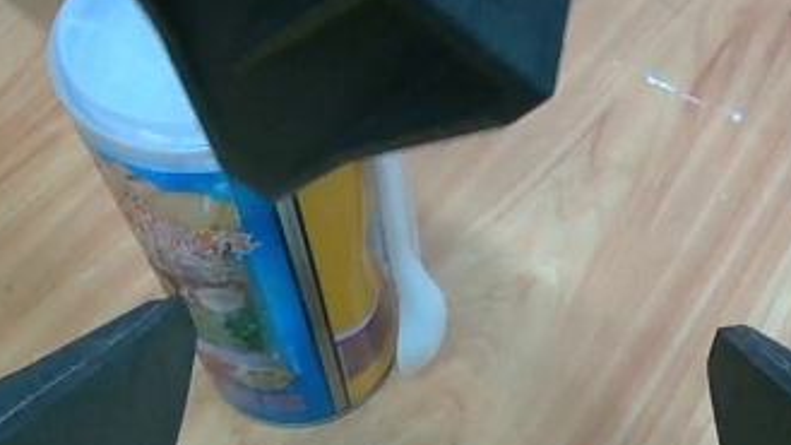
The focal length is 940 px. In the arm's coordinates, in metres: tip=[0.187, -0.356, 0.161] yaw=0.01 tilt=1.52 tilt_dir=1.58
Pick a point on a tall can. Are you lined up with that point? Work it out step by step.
Tall can: at (282, 282)
Going straight down, the gripper lands at: (450, 337)
Error right in the image ≈ -0.043 m
Error up in the image ≈ 0.046 m
Image right, in the arm's axes = (cos(yaw), sin(yaw)) = (cos(0.01), sin(0.01)) = (1.000, 0.010)
Image up, in the arm's axes = (-sin(yaw), cos(yaw)) = (-0.010, 1.000)
Move = error right × image right + error up × image up = -0.043 × (1.000, 0.010) + 0.046 × (-0.010, 1.000) = (-0.043, 0.046) m
New position = tip + move = (0.187, -0.356) + (-0.043, 0.046) = (0.144, -0.310) m
Length of the move = √((-0.043)² + 0.046²) = 0.063 m
Lined up (within 0.02 m)? 0.063 ≥ 0.02, so no
